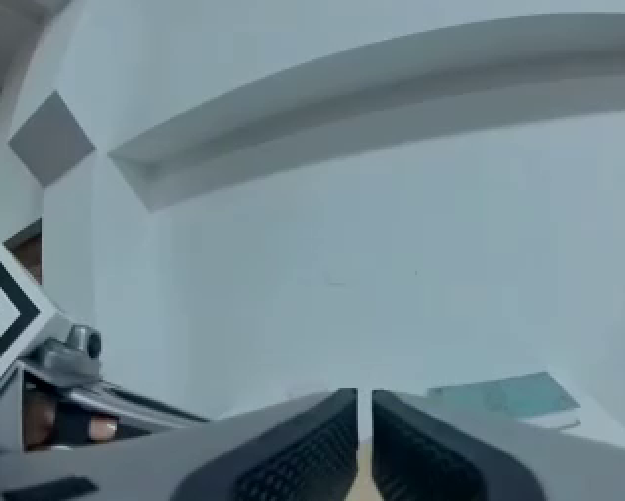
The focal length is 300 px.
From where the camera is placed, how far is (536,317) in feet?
1.620

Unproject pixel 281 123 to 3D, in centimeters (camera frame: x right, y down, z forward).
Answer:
(-8.6, -32.9, 74.8)

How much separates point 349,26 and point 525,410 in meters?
0.788

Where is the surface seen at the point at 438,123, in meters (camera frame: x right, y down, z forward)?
(0.275, -0.287, 0.595)

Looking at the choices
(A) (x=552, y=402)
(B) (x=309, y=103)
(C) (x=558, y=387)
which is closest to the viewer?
(A) (x=552, y=402)

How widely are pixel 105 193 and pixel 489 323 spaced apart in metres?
1.037

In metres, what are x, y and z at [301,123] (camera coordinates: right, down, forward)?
(-0.033, -0.320, 0.726)

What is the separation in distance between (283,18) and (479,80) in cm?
47.4

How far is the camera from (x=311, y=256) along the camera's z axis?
69.2cm

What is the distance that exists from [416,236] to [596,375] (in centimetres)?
50.4

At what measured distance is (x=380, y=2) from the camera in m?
0.496

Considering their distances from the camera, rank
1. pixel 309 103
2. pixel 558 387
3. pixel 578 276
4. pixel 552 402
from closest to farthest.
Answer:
pixel 552 402
pixel 558 387
pixel 578 276
pixel 309 103

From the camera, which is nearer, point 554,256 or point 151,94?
point 554,256

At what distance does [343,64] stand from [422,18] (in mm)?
185

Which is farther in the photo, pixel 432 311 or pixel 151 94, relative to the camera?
pixel 151 94

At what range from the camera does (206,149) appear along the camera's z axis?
843 millimetres

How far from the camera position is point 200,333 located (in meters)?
0.810

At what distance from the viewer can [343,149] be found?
67.8 centimetres

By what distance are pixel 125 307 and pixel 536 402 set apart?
99.8cm

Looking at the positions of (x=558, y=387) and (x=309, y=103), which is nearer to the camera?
(x=558, y=387)

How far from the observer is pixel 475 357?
0.539m

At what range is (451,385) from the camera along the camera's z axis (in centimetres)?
55.2

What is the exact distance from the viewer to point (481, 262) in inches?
21.52
